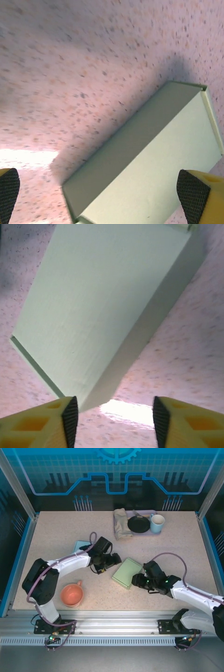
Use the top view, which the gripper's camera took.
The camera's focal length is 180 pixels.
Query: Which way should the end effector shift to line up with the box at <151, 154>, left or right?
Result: Pretty sure it's right.
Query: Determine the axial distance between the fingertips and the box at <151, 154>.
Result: 5.2 centimeters ahead.
